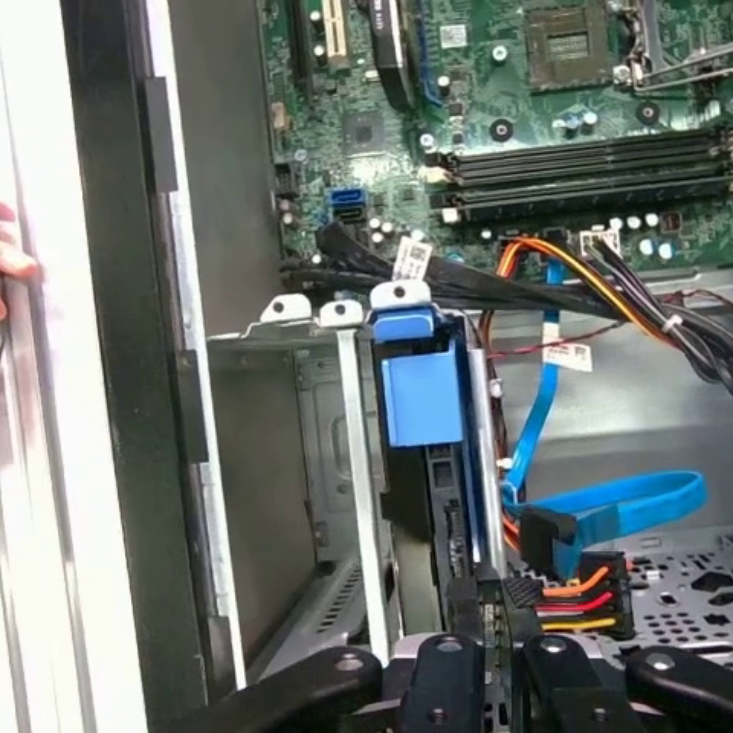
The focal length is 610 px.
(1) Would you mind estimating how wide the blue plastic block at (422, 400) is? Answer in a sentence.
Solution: A gripper closing on the blue plastic block at (422, 400) needs an opening of about 0.9 in.
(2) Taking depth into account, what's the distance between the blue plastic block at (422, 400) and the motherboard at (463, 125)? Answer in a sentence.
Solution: The estimated distance from the motherboard at (463, 125) to the blue plastic block at (422, 400) is 7.6 in.
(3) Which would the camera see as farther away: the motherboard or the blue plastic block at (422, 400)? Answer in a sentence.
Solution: Comparing the blue plastic block at (422, 400) and the motherboard, the more distant object is the motherboard.
